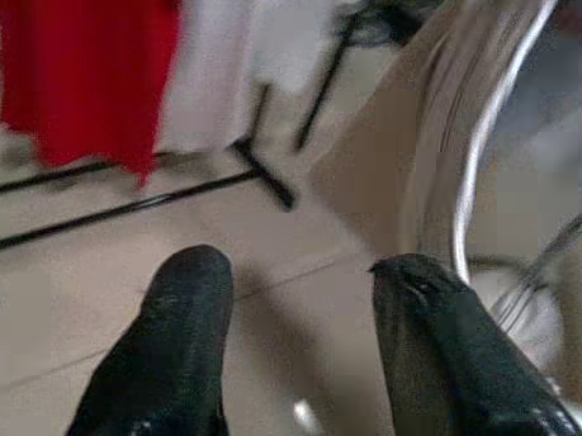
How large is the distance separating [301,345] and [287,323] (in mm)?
47

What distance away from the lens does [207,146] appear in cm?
96.4

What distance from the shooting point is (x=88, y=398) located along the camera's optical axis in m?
0.063

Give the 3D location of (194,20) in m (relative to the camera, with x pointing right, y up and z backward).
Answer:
(-0.153, 0.310, -0.807)

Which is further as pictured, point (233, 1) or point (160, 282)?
point (233, 1)

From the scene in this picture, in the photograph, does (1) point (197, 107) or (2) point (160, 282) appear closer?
(2) point (160, 282)

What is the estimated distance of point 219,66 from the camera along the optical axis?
33.77 inches

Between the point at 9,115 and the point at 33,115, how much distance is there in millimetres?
76

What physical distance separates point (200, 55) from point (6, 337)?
0.550 m

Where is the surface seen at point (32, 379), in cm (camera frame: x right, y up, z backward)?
(-39.2, -24.5, -74.2)

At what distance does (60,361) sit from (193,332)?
31.86 inches

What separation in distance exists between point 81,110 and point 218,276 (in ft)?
2.814

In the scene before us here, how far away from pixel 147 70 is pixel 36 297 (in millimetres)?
414

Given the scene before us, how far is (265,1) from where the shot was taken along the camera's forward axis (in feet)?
2.957

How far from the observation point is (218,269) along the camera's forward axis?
0.294ft

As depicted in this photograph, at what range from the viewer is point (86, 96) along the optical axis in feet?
2.731

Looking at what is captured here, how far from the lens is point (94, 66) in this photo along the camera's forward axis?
31.36 inches

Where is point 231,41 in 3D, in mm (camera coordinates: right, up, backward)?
(-97, 283, -826)

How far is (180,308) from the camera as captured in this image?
0.073m

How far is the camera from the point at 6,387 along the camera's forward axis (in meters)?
0.725

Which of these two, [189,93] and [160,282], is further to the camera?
[189,93]
